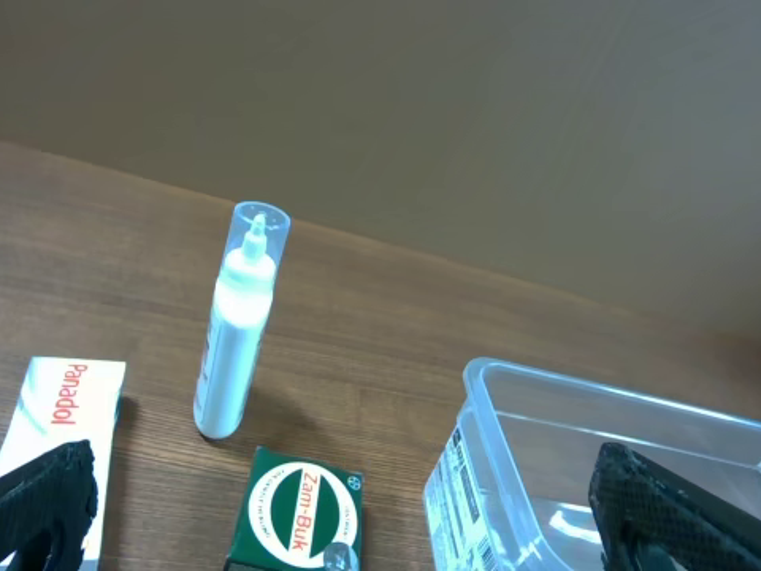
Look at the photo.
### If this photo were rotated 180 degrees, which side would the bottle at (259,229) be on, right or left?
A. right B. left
A. right

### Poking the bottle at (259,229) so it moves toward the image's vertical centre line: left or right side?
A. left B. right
A. left

